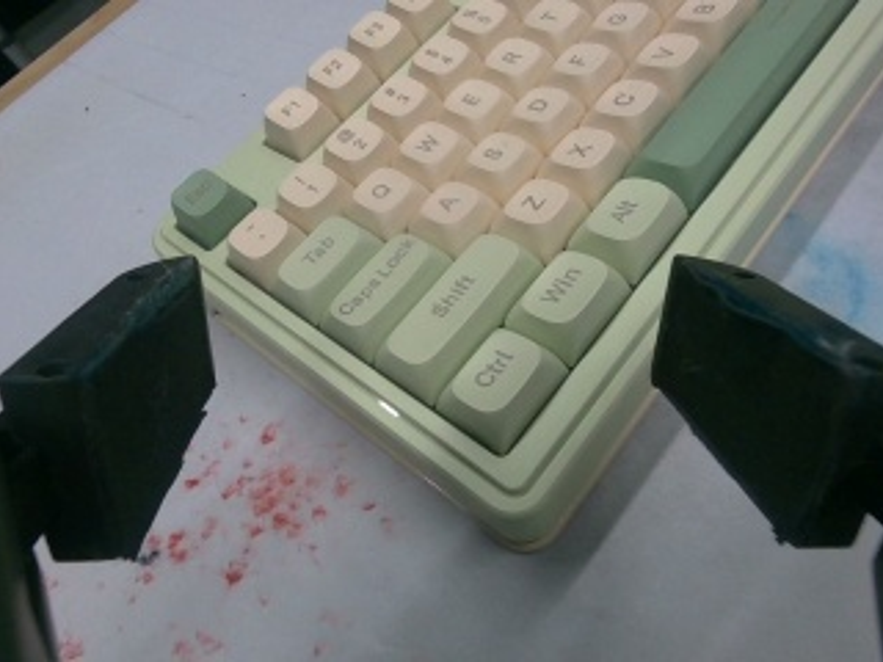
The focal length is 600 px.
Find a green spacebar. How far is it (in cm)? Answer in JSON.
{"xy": [685, 158], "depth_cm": 13.3}
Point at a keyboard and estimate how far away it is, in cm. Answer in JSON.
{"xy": [514, 147], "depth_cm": 15.0}
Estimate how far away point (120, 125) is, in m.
0.291
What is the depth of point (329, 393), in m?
0.144
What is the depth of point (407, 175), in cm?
15.9
